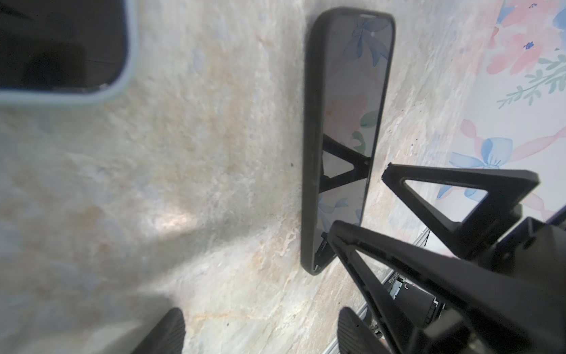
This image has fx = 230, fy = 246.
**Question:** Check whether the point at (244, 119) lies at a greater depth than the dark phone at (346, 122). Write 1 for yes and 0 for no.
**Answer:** 0

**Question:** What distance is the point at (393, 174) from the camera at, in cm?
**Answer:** 18.8 cm

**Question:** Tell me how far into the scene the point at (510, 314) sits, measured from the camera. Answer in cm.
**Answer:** 7.9 cm

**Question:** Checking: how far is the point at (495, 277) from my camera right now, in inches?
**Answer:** 3.6 in

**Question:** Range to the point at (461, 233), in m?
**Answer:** 0.174 m

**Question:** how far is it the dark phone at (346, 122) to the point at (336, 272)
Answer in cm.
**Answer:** 14.3 cm

